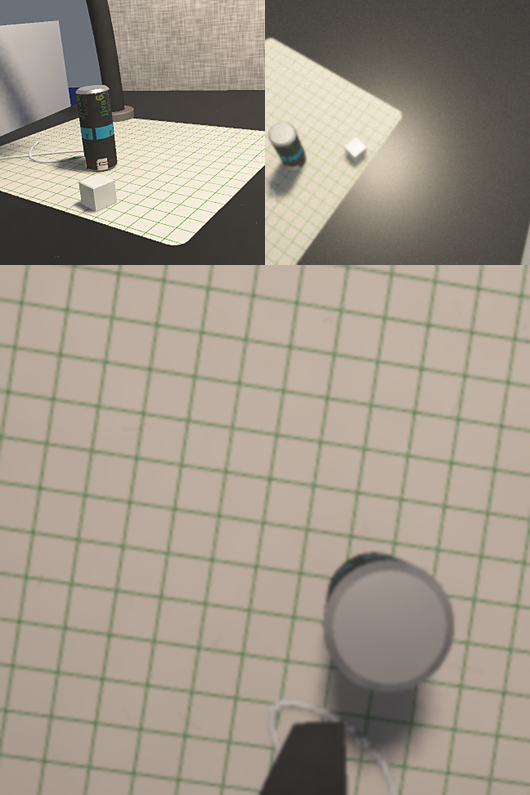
Let me know the depth of the can located at <386, 622>.
A. 30 cm
B. 15 cm

A

Need to know how much deeper the point at <485, 339> is than the point at <354, 594>.
A. 24 cm
B. 13 cm
C. 3 cm
D. 7 cm

B

Can you tell how far the point at <212, 589> is from the camera?
A. 74 cm
B. 44 cm

B

Estimate, in the real 3D scene, the distance from the point at <51, 422> to the point at <354, 594>.
A. 41 cm
B. 23 cm

B

I want to know how far the point at <51, 422> is from the camera.
A. 45 cm
B. 87 cm

A

Looking at this photo, what's the depth of the point at <172, 523>?
A. 369 cm
B. 90 cm
C. 44 cm
D. 182 cm

C

